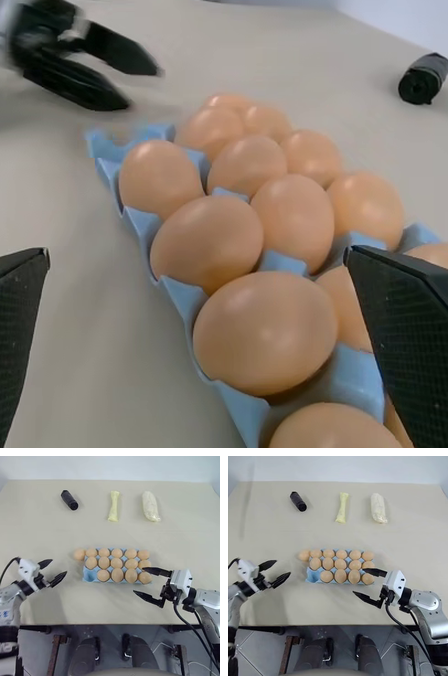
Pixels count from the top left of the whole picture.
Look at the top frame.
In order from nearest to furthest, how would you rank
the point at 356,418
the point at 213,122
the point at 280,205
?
the point at 356,418 < the point at 280,205 < the point at 213,122

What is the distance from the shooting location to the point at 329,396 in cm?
14.7

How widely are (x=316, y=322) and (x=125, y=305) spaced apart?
0.290 feet

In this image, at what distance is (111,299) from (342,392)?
10.6 cm

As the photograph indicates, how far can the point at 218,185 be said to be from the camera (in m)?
0.23

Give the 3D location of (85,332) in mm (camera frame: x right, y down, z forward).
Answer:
(-59, 46, 181)

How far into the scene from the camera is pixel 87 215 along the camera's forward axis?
244 millimetres

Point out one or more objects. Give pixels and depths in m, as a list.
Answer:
- carton [133,223]: 0.193 m

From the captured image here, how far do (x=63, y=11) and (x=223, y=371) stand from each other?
30.5 cm

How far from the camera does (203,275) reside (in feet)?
0.57

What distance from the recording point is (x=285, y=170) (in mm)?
239

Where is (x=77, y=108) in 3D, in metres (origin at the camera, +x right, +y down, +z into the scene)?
(-0.118, -0.093, 0.346)

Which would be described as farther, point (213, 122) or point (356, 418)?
point (213, 122)

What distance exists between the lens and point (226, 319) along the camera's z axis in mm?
150

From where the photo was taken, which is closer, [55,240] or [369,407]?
[369,407]

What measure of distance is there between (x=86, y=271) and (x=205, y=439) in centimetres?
9.7

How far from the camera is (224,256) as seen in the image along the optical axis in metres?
0.17

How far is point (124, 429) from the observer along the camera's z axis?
0.15m
